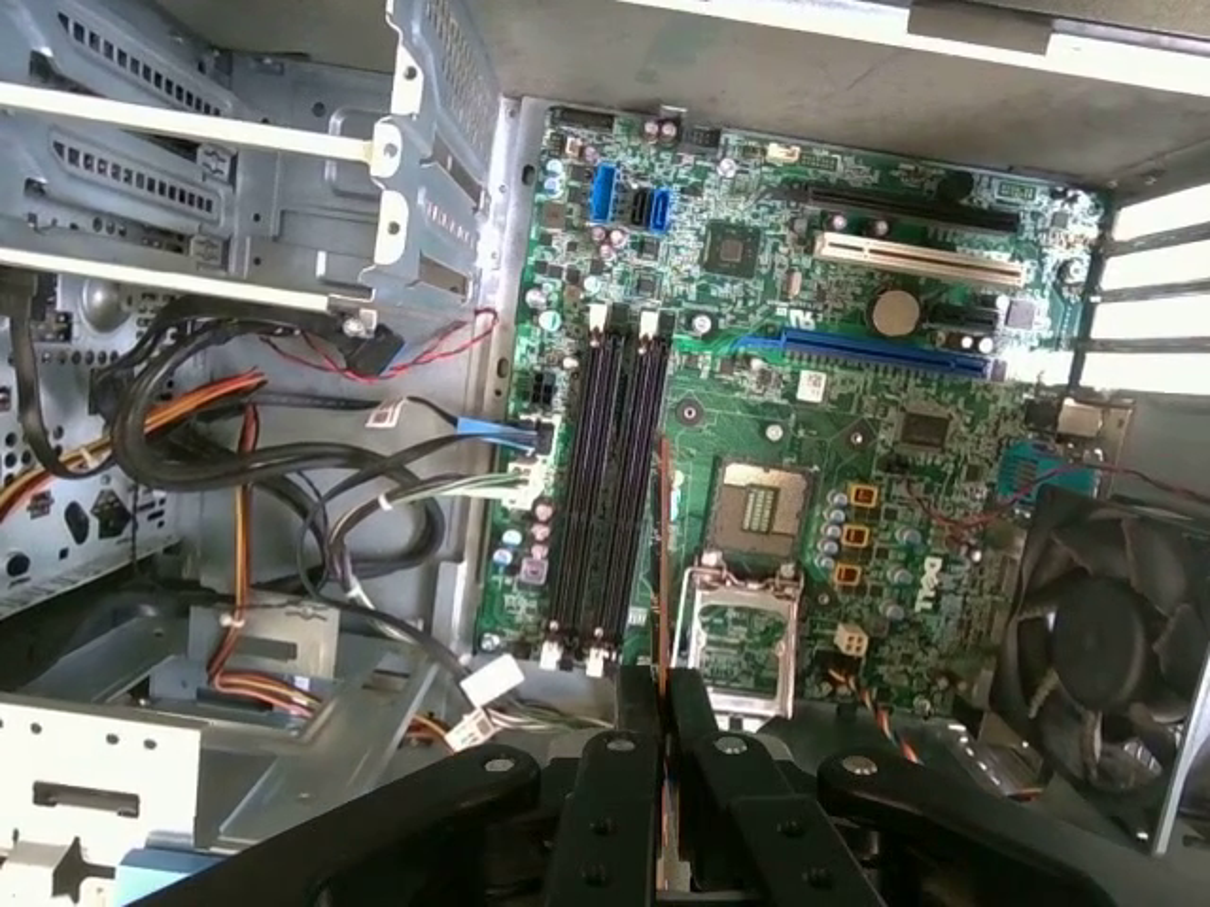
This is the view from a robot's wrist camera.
Should the camera swing left or right to bring the fan toward the centre of the view? Right
When the fan is dragged toward the photo's centre, which side of it trails, right or left? Right
